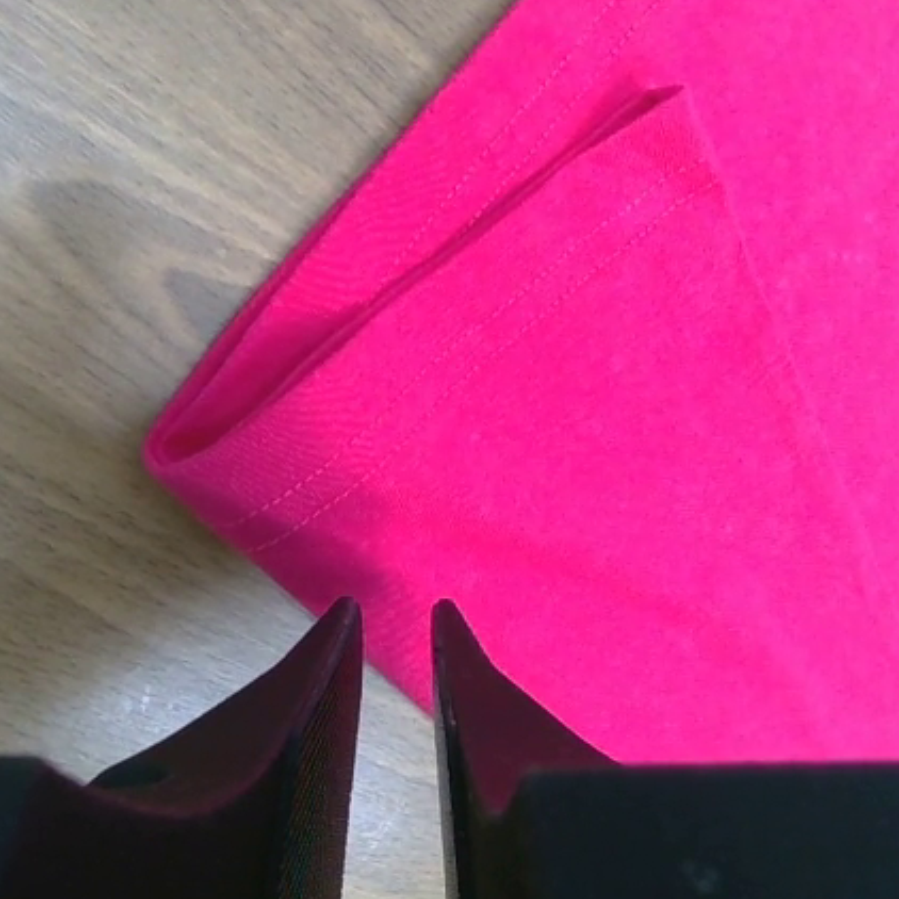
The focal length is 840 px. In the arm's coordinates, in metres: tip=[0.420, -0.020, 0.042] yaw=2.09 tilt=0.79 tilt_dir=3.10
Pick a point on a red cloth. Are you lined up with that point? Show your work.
Red cloth: pixel (704, 378)
Going straight down, the gripper lands at: (349, 590)
Offset right in the image ≈ 0.091 m
Offset up in the image ≈ 0.039 m
Image right, in the arm's axes = (cos(yaw), sin(yaw)) = (cos(2.09), sin(2.09)) = (-0.496, 0.868)
Image up, in the arm's axes = (-sin(yaw), cos(yaw)) = (-0.868, -0.496)
Move = offset right × image right + offset up × image up = 0.091 × (-0.496, 0.868) + 0.039 × (-0.868, -0.496) = (-0.079, 0.060) m
Goal = tip + move = (0.420, -0.020) + (-0.079, 0.060) = (0.341, 0.040) m
Length of the move = √((-0.079)² + 0.060²) = 0.099 m
Lined up (within 0.02 m)? 0.099 ≥ 0.02, so no
